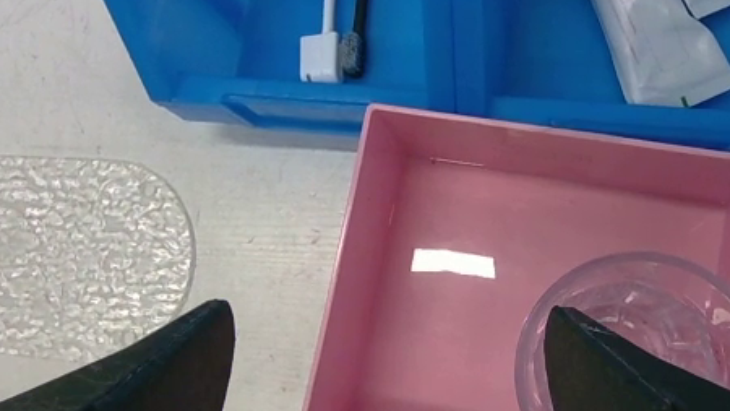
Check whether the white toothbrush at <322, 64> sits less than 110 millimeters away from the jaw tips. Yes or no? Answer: no
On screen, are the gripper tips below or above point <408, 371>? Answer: above
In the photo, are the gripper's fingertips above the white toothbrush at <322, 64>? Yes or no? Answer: no
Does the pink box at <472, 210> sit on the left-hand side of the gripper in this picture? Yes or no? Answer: no
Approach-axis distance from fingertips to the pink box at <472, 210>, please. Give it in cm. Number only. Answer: 13.6
